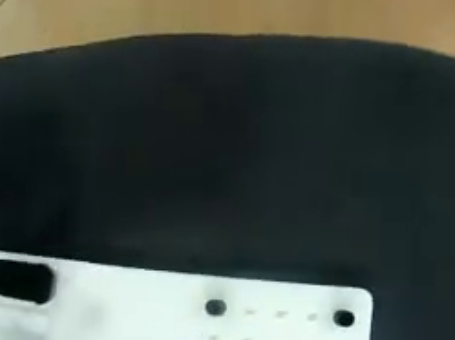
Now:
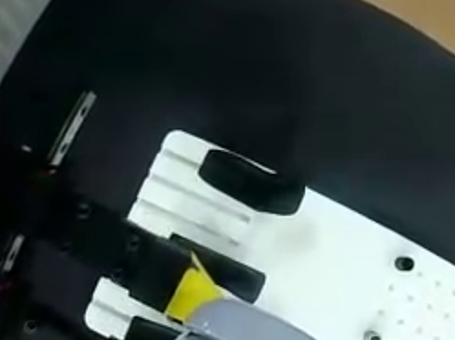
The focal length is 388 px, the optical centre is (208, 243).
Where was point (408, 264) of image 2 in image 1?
[219, 306]
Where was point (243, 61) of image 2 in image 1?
[20, 160]
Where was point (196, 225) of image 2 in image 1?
[10, 330]
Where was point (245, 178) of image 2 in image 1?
[13, 277]
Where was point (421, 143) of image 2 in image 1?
[212, 158]
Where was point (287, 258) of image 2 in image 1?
[87, 339]
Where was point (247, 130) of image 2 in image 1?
[34, 227]
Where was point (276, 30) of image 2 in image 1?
[44, 115]
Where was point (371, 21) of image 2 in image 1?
[135, 54]
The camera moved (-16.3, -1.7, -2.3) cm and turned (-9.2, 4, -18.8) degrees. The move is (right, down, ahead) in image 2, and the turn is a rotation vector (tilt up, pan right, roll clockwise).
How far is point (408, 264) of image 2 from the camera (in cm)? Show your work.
In image 1: (219, 306)
Lens distortion: too large to triangulate
Estimated depth ≈ 25.9 cm
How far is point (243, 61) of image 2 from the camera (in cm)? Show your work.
In image 1: (20, 160)
Lens distortion: too large to triangulate
Estimated depth ≈ 28.0 cm
